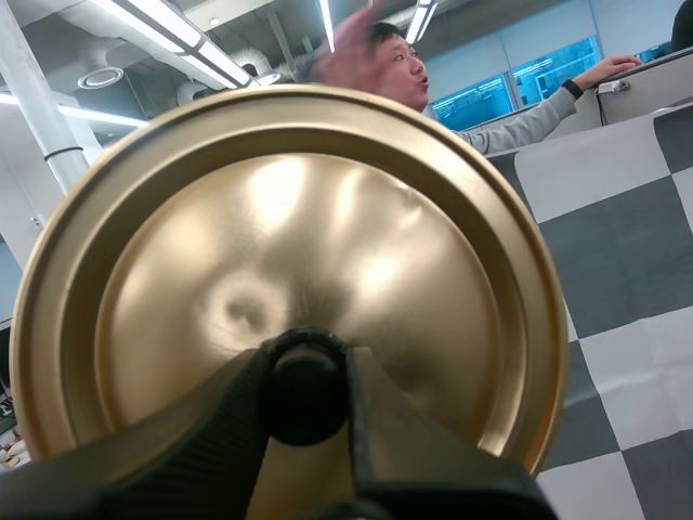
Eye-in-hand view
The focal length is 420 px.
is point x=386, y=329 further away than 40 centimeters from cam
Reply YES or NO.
NO
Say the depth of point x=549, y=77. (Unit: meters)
5.144 meters
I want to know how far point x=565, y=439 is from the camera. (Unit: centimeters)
54.4 centimeters
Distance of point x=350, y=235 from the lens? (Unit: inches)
6.0 inches
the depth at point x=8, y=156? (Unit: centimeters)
385.6 centimeters
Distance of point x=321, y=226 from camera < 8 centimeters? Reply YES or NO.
NO
